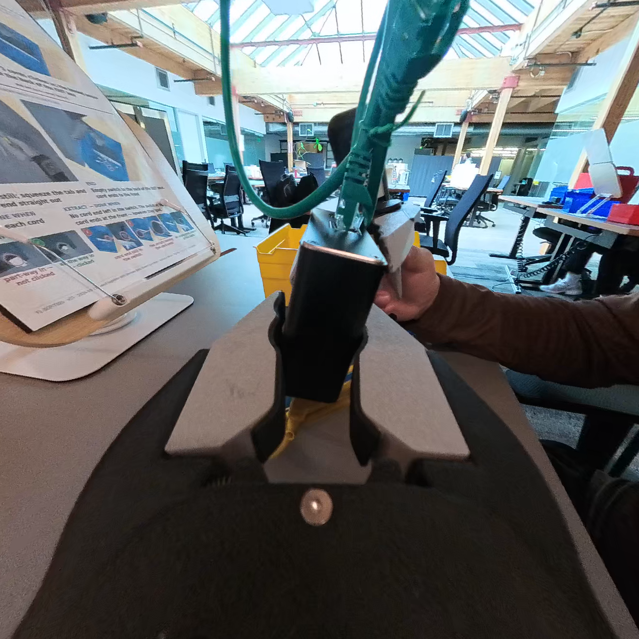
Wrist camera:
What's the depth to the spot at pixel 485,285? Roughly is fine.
about 2.75 meters

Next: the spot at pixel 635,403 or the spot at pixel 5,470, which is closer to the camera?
the spot at pixel 5,470

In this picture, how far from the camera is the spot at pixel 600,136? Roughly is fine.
about 1.73 meters

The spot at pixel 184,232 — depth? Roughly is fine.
about 0.40 meters

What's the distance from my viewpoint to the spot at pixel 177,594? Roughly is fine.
about 0.04 meters

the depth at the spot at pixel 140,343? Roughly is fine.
about 0.35 meters

